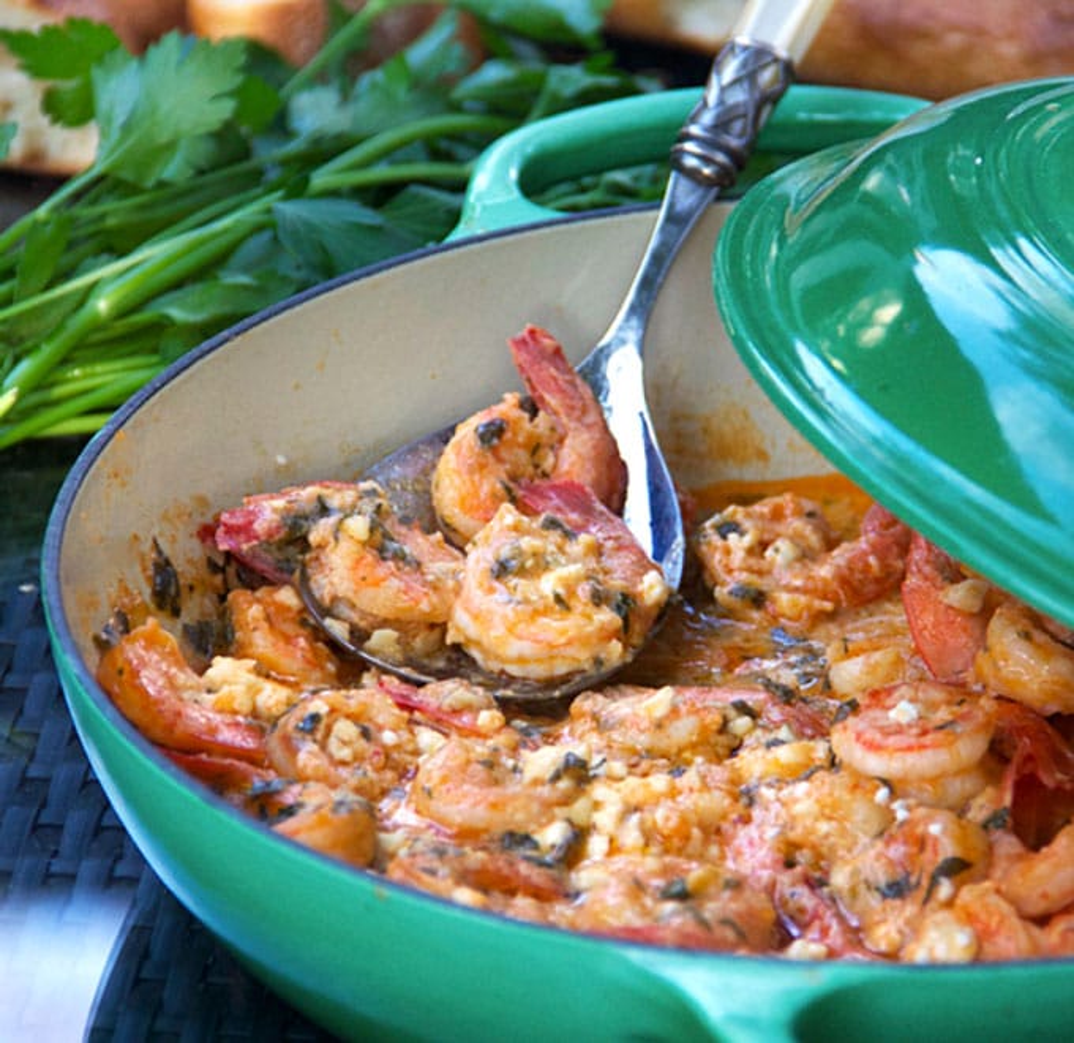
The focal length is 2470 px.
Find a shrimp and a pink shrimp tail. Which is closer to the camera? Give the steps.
Shrimp: pixel (681, 722), depth ≈ 54.0 cm
Pink shrimp tail: pixel (570, 416), depth ≈ 61.3 cm
Compare the depths: 54.0 < 61.3
Answer: shrimp
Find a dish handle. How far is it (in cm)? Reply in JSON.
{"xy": [648, 146], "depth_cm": 67.1}
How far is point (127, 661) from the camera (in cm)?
52.9
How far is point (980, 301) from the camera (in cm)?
49.5
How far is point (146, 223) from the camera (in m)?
0.709
